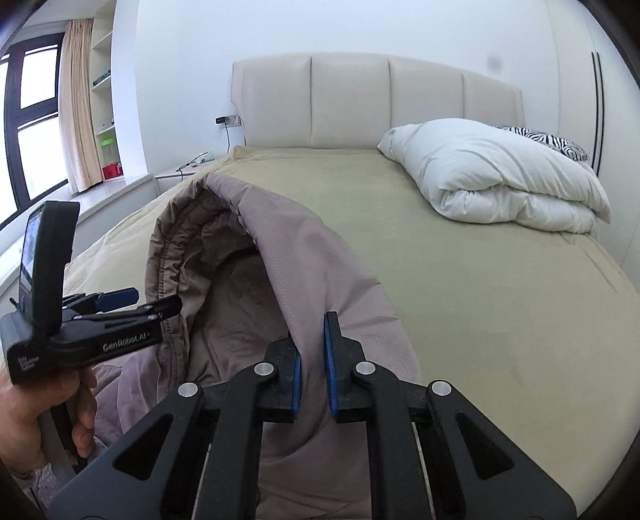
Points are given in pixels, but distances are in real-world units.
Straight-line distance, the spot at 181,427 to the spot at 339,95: 1473mm.
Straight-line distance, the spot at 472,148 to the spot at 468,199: 136mm.
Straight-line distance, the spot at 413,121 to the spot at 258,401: 1439mm.
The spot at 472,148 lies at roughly 494mm from the camera.
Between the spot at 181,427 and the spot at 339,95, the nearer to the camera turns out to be the spot at 181,427.
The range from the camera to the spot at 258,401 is 66mm.
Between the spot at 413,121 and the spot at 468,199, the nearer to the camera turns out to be the spot at 468,199.
